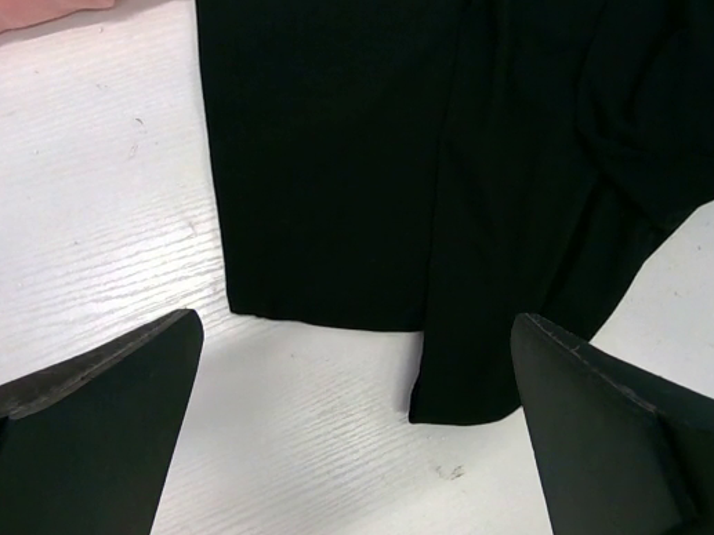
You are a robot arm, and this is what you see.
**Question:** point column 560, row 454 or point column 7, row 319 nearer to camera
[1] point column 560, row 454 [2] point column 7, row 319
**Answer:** [1]

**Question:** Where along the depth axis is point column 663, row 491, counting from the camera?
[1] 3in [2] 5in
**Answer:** [1]

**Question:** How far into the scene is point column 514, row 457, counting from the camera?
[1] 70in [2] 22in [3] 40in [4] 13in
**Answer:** [4]

